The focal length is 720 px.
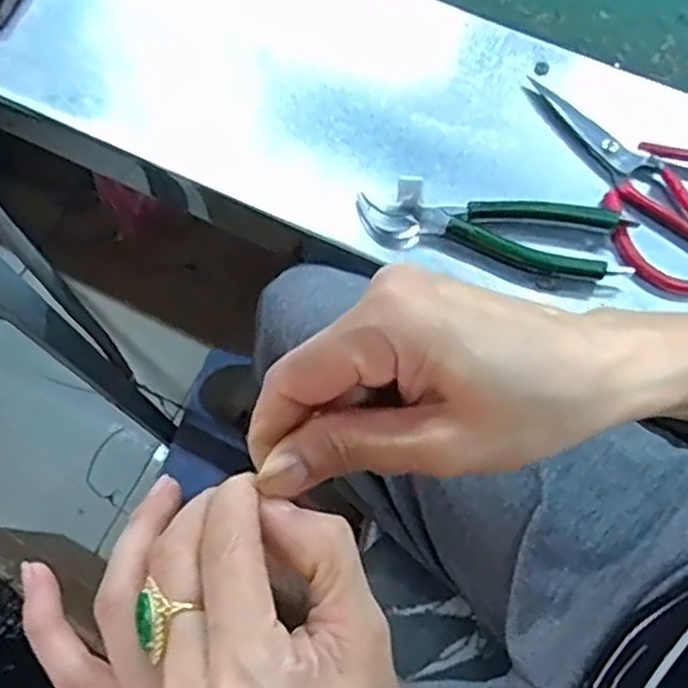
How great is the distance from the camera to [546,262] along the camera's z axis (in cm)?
50.7

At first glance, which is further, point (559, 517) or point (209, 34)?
point (209, 34)

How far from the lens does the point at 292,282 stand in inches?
21.25

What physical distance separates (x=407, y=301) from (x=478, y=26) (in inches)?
17.41

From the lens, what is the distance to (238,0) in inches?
23.25

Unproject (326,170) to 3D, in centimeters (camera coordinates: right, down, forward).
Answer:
(-1.4, -13.1, 54.6)

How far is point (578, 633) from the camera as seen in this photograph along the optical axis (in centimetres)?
43.6

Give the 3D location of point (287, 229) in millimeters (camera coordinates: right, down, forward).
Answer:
(-43, -86, 545)

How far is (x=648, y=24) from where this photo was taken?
2.029ft

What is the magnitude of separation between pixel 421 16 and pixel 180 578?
50.8 centimetres

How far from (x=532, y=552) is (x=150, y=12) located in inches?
20.10

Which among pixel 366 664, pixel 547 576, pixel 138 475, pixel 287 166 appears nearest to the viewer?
pixel 366 664

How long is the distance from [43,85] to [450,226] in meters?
0.337

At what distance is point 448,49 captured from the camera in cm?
56.5

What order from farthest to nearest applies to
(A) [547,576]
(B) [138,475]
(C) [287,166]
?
1. (B) [138,475]
2. (C) [287,166]
3. (A) [547,576]

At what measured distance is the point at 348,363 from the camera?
21.9 cm

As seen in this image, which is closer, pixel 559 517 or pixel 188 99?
pixel 559 517

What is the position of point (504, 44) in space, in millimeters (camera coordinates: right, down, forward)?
(127, -238, 574)

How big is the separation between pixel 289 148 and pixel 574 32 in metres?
0.283

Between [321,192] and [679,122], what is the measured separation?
0.887 ft

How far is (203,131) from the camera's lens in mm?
560

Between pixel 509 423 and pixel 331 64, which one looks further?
pixel 331 64

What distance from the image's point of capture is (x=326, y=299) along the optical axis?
1.660 feet
